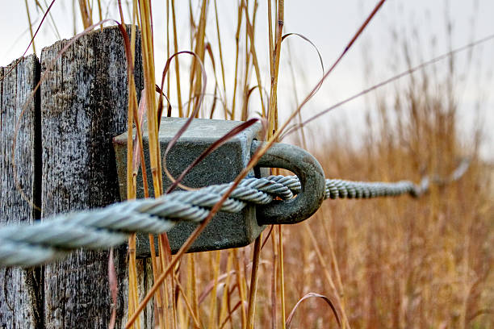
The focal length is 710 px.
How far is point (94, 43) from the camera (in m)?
0.52
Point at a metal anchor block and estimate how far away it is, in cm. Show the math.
Location: (225, 174)
Edge pixels: (117, 164), (324, 193)
Size in the image = sqrt((324 - 117)**2 + (193 - 164)**2) = 209 px
True size ~ 15.6 cm
Distance from the camera = focal length * true size / size in the image = 710 * 15.6 / 209 = 53.0 cm
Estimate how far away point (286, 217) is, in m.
0.54
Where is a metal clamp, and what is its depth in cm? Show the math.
Location: (305, 177)
Edge pixels: (289, 144), (294, 223)
Size in the image = sqrt((294 - 289)**2 + (223 - 144)**2) = 79 px
True size ~ 6.0 cm
Distance from the camera = focal length * true size / size in the image = 710 * 6.0 / 79 = 53.9 cm
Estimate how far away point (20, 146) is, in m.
0.53
